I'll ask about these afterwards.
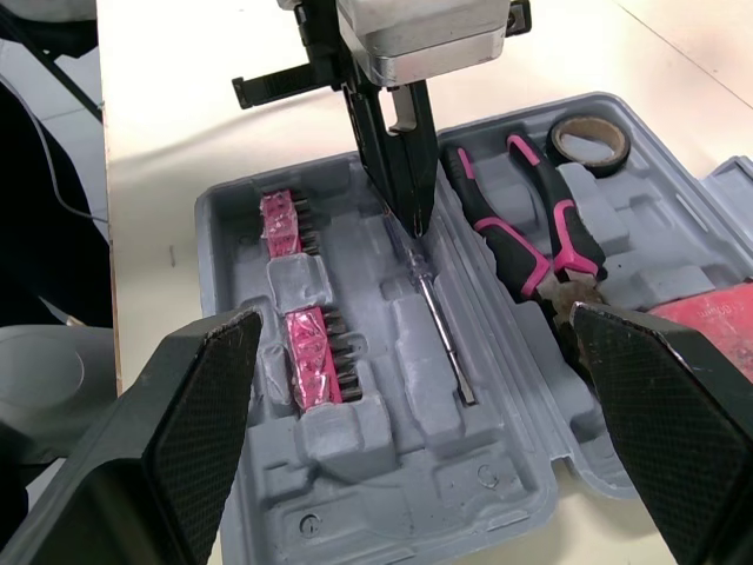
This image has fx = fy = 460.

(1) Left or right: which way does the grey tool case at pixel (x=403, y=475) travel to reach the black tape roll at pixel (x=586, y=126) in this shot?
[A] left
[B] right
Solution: B
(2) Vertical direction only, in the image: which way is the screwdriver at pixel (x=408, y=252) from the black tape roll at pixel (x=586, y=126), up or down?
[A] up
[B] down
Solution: B
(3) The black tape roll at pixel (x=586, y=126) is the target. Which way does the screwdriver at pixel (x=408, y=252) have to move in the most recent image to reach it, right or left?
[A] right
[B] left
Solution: A
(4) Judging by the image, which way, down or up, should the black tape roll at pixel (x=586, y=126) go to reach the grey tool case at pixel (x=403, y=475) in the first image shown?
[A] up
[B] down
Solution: B
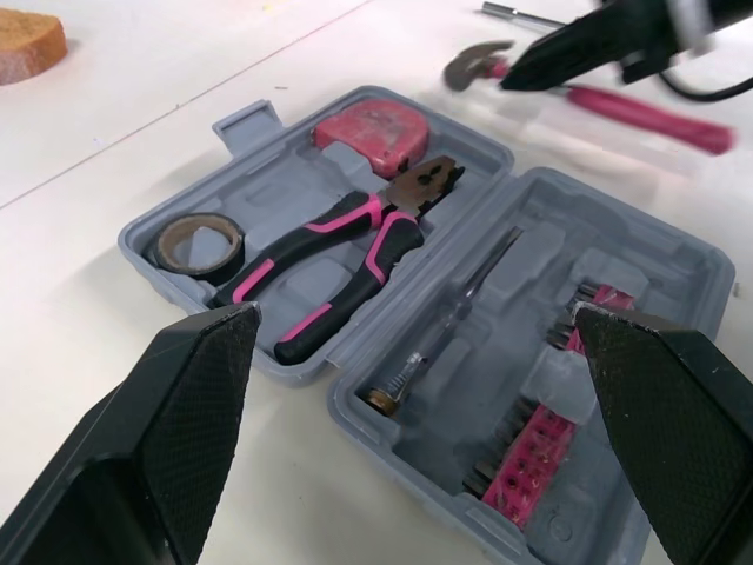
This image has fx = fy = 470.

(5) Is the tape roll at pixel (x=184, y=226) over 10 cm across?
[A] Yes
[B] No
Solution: B
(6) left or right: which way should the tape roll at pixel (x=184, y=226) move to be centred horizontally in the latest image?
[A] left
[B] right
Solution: B
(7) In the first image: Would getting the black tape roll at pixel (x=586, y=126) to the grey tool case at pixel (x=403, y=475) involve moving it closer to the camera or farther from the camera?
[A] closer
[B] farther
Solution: A
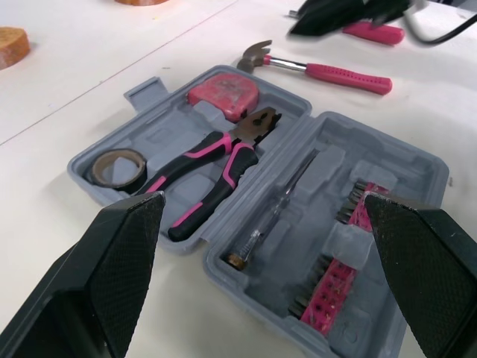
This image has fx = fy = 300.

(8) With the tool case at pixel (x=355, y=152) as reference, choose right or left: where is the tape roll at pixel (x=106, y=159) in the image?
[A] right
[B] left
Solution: B
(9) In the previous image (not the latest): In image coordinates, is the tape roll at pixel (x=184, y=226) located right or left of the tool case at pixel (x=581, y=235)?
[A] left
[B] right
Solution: A
